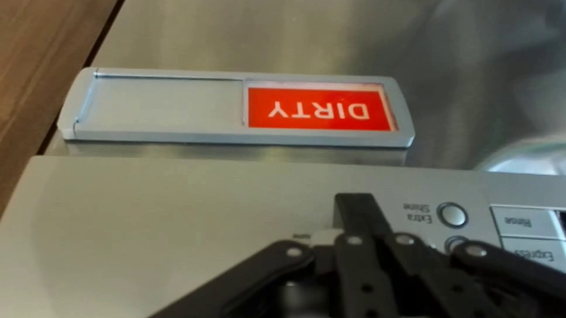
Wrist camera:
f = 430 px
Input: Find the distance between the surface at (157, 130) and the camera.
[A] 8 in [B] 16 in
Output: A
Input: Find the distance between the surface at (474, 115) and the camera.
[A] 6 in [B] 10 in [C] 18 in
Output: B
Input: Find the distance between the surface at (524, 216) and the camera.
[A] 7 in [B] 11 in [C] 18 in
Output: A
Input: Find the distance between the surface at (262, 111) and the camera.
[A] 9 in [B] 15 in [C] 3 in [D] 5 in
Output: A
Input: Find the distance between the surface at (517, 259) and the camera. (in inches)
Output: 5 in
